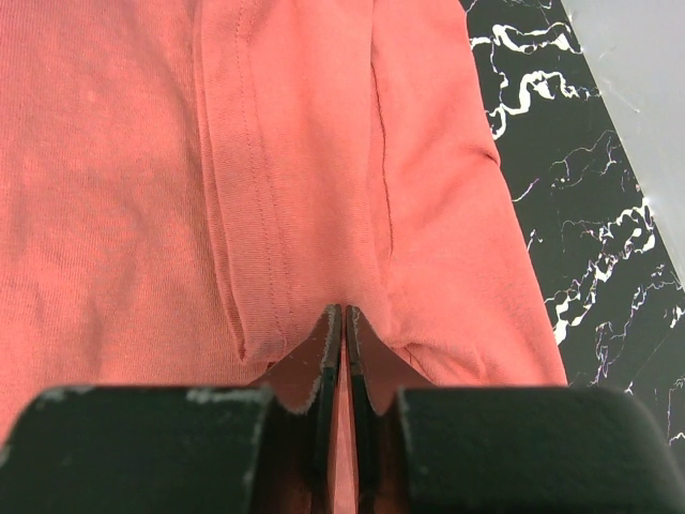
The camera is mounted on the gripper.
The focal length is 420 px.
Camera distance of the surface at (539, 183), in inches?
About 11.1in.
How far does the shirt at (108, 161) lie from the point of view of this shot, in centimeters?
About 14.3cm.
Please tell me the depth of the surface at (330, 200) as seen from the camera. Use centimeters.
About 16.3cm.
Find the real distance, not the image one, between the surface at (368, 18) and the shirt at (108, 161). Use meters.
About 0.136m.
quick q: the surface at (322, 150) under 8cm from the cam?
No.
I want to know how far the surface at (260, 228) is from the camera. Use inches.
About 6.1in.
